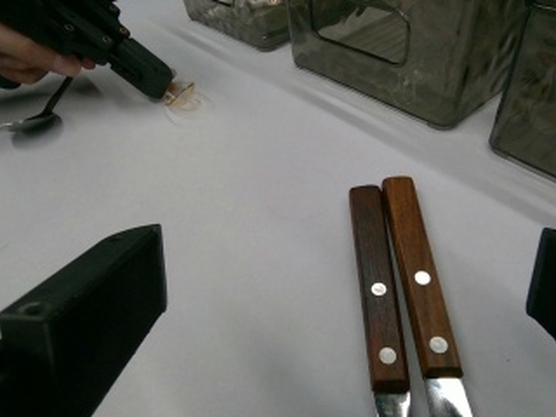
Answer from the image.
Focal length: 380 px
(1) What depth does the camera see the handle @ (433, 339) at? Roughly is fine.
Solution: about 13 cm
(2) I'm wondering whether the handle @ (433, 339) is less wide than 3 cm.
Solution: yes
